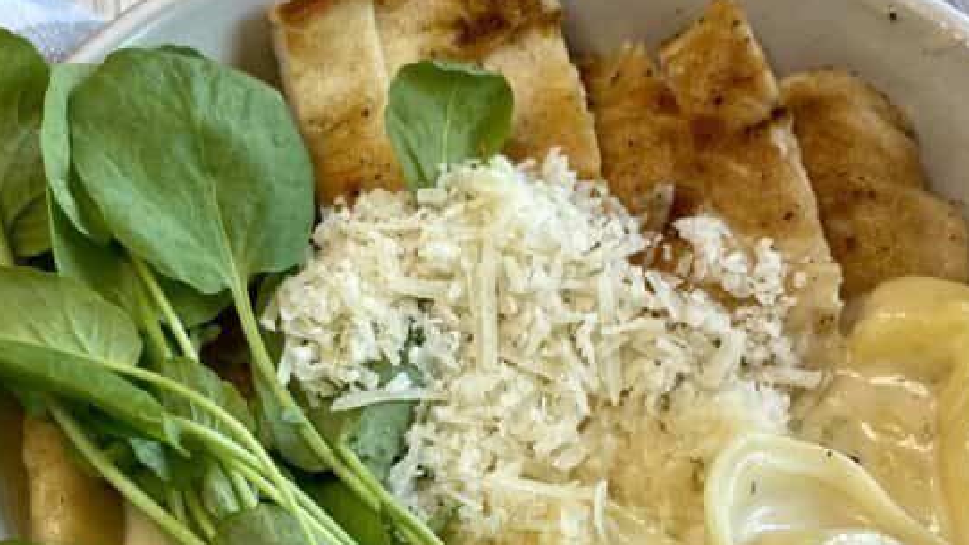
1. Checking: how far is the shredded cheese pile from my camera right now? Use metres. Answer in JSON.
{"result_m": 0.248}
2. Tell me how far it is between the shredded cheese pile seen at [542, 345] and the grilled chicken strip seen at [714, 147]. Use metres. Answer in JSON.
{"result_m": 0.036}
3. Quick check: how far is pixel [329, 272] from the watercress sprig seen at [181, 435]? Use metres. Answer in JSON.
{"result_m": 0.032}
4. I want to know how far pixel [333, 476] is from pixel [517, 497]. Use metres. Answer in JSON.
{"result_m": 0.022}
5. Estimate the camera's range to the watercress sprig seen at [181, 435]. Use metres. Answer in JSON.
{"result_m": 0.228}
6. Is pixel [329, 272] less than 0.4 meters away from where the picture was taken? Answer in JSON.
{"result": true}
